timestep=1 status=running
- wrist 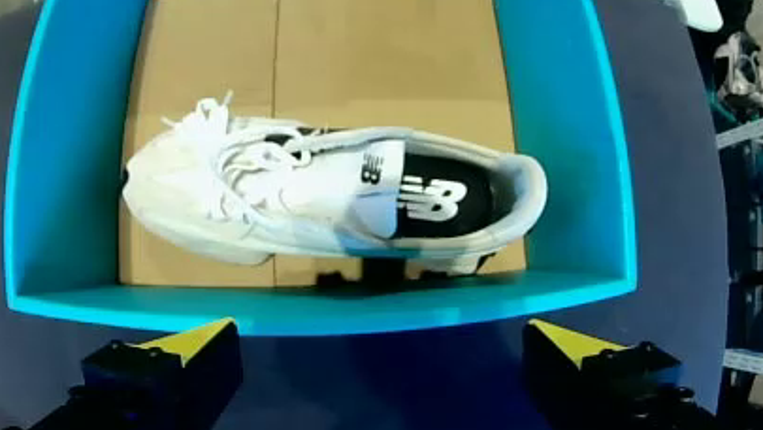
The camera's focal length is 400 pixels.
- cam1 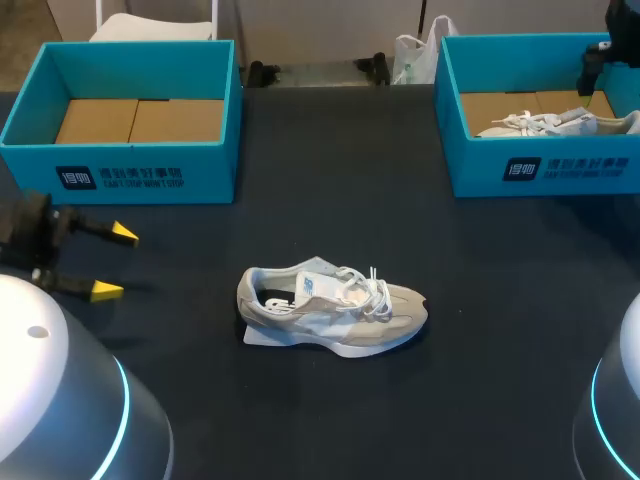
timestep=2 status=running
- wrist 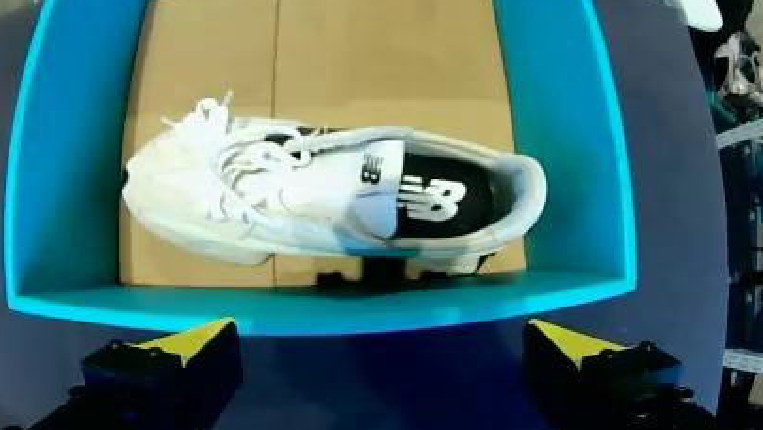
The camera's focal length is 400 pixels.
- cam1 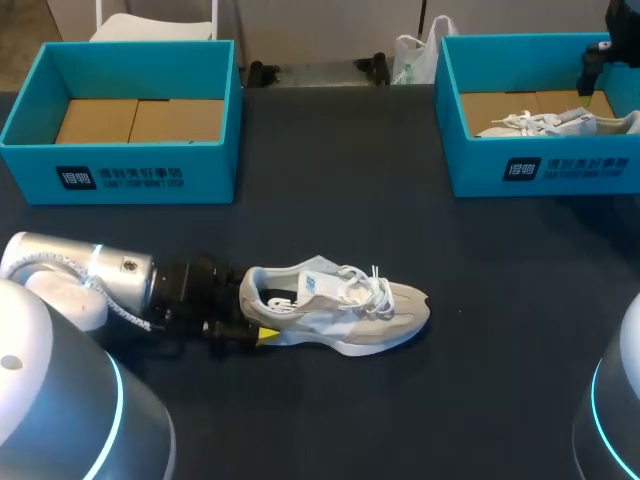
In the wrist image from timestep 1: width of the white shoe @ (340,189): 7.3cm
